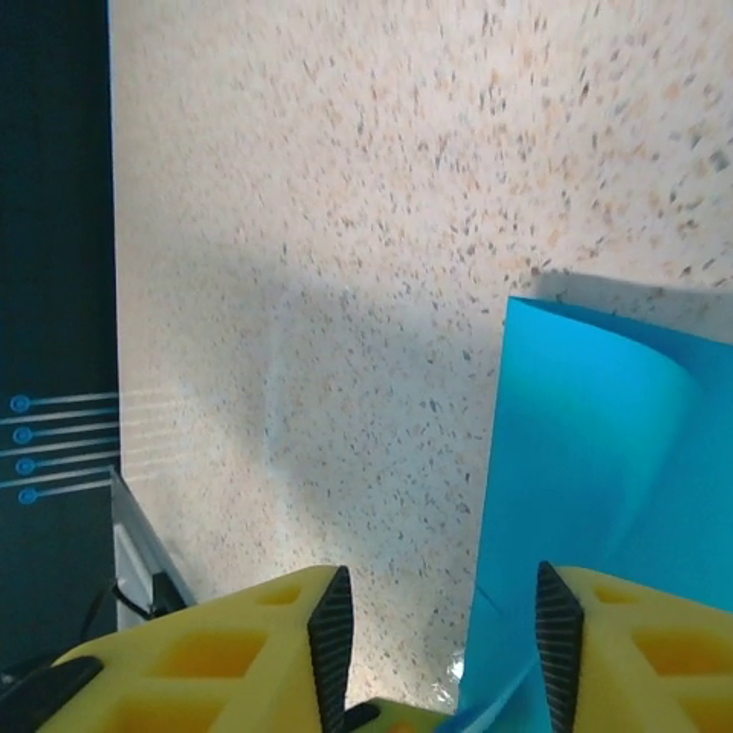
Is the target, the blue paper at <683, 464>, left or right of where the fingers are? right
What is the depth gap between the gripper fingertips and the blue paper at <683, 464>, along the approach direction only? ~0.052m
